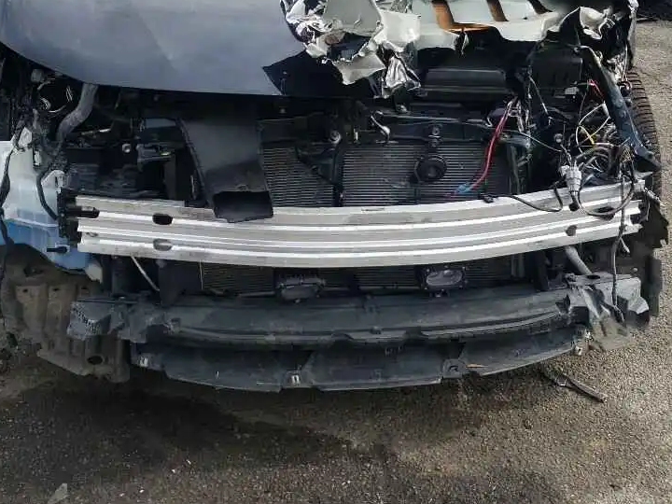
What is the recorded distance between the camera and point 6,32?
2699 mm

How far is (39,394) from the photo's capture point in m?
3.12

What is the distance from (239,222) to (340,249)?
25cm

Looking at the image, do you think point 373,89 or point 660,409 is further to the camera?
point 660,409

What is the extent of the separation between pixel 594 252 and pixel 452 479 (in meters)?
0.72

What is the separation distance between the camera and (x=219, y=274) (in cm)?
276

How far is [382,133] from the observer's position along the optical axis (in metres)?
2.80

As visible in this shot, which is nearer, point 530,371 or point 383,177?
point 383,177

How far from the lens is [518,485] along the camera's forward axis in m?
2.92

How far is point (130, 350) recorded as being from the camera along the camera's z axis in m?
2.78

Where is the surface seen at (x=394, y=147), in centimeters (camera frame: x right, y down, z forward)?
(15, -27, 286)

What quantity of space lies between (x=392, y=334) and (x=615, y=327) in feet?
2.29

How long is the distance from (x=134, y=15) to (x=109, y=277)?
65cm

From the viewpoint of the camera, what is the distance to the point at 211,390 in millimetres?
3177

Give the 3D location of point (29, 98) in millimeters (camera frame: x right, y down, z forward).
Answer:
(-787, -393, 2786)

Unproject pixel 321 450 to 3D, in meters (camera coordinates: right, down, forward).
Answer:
(-0.04, 0.53, 2.99)

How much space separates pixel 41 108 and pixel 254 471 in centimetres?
108

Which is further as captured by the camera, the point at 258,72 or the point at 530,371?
the point at 530,371

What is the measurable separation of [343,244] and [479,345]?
51 centimetres

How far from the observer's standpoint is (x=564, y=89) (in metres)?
3.06

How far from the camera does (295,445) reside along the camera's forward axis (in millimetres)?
3001
